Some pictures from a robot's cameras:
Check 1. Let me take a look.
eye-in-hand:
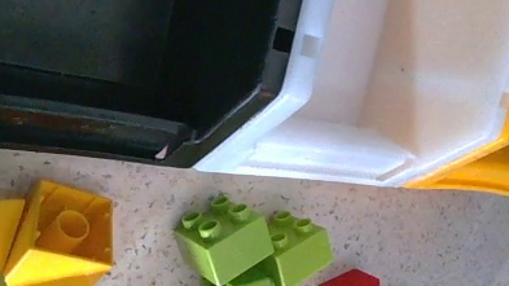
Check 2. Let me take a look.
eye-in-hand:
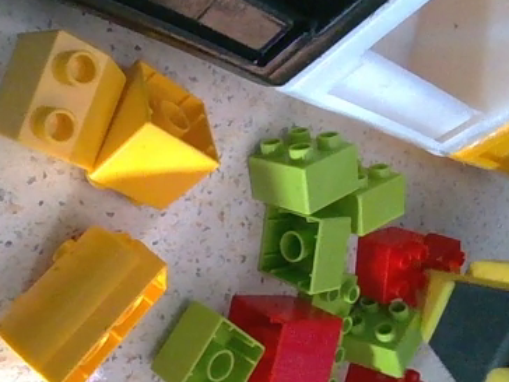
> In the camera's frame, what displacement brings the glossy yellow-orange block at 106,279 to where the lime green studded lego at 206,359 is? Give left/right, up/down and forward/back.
30mm right / 37mm down / 45mm forward
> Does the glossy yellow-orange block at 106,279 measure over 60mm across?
no
